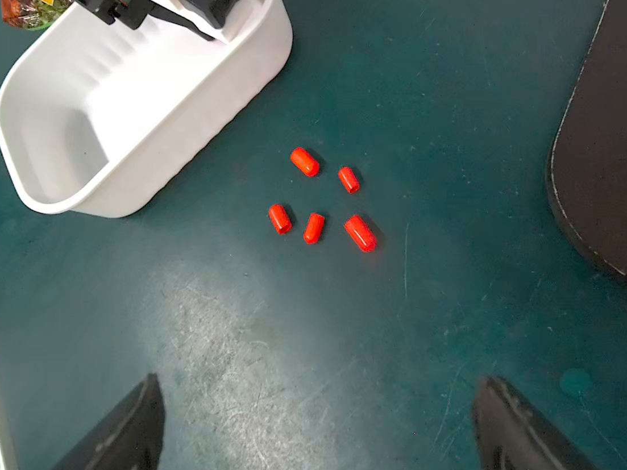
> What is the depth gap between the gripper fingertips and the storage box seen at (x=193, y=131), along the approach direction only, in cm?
Around 22.9 cm forward.
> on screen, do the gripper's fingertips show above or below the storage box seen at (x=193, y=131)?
The gripper's fingertips appear below the storage box seen at (x=193, y=131) in the frame.
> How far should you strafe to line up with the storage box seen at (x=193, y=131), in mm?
Best guess: 96 mm to the left.
